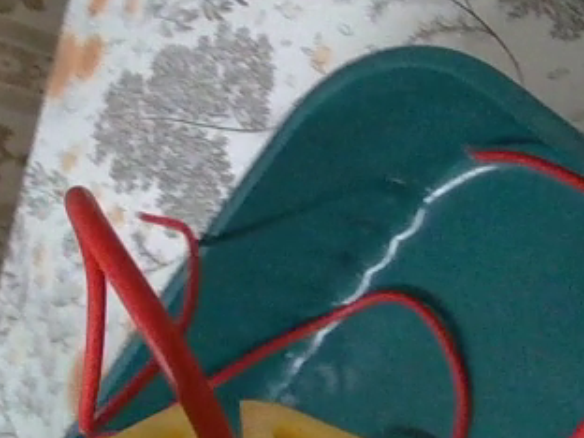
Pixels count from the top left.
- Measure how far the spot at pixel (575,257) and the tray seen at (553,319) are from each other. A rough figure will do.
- 18 millimeters.
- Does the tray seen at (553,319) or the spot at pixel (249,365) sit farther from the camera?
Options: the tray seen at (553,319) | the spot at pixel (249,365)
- the spot at pixel (249,365)
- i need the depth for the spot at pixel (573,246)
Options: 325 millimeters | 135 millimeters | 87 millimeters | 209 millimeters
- 209 millimeters
